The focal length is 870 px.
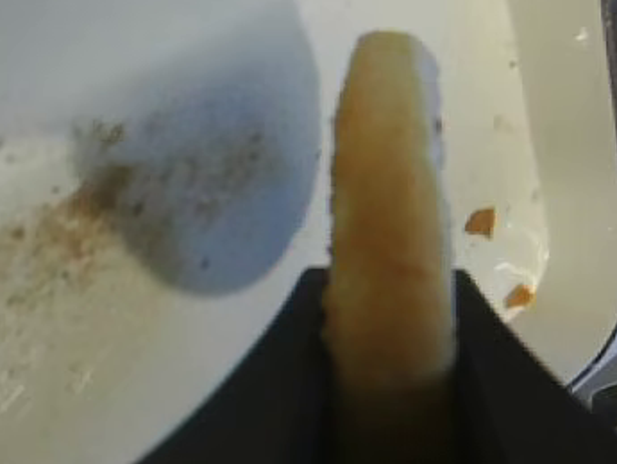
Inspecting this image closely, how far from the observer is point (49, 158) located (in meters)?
0.170

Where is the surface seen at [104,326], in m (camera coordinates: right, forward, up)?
(-0.041, 0.188, -0.019)

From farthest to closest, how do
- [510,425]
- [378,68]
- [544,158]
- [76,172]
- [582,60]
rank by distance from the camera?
[544,158]
[582,60]
[76,172]
[378,68]
[510,425]

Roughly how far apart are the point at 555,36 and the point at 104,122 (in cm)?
11.5

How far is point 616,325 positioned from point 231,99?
0.440ft

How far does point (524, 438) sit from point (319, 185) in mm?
134

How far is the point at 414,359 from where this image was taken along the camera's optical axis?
92 millimetres

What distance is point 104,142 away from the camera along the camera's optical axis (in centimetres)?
17.5

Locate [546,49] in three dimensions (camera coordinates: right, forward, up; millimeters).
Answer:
(62, 221, 47)

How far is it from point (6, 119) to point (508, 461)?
0.399 feet

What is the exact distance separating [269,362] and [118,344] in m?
0.105

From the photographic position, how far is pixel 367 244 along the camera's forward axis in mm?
93

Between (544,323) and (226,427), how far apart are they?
0.194 m

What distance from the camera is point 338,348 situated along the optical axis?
94mm

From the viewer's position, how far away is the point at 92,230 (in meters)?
0.180

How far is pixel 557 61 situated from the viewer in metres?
0.221

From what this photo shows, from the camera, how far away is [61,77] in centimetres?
16.6

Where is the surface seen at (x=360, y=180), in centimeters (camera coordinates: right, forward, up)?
(0.6, 9.5, 0.6)

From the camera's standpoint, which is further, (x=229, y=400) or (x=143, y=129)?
(x=143, y=129)

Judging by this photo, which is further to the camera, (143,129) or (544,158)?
(544,158)

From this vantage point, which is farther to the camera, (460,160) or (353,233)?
(460,160)

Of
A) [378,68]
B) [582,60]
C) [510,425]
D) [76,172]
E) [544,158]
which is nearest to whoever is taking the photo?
[510,425]

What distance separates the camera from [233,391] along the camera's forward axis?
0.288ft
